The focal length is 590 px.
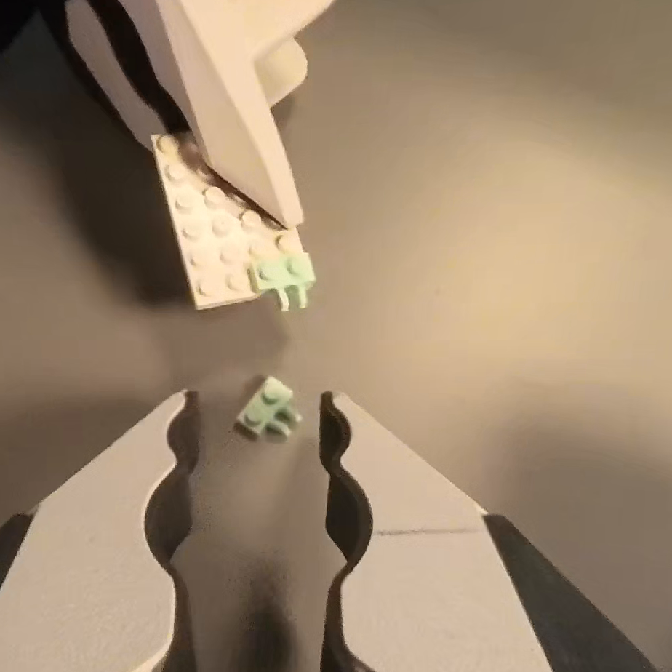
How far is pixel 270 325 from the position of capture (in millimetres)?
178

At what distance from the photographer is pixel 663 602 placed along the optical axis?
148 millimetres

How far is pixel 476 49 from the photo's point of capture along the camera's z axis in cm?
22.8

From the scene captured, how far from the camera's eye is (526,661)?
0.068 meters

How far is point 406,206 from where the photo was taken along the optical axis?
0.199 m

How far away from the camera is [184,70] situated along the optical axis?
0.151m
